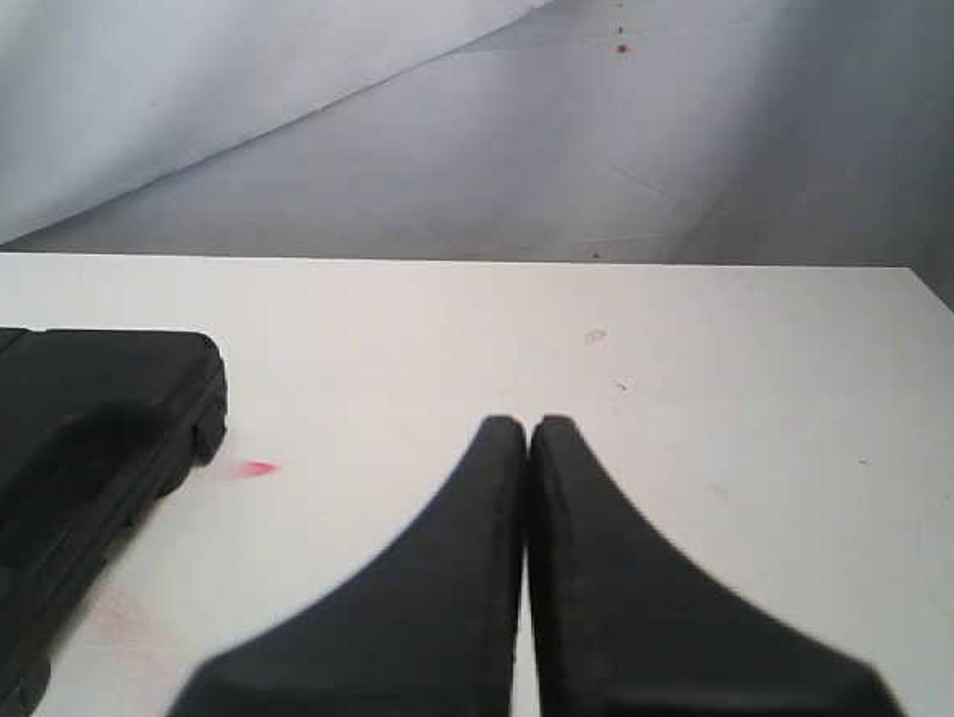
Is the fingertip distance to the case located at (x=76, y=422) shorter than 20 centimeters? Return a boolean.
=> False
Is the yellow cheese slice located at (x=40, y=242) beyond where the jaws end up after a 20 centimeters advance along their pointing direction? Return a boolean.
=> I don't see any yellow cheese slice in this image.
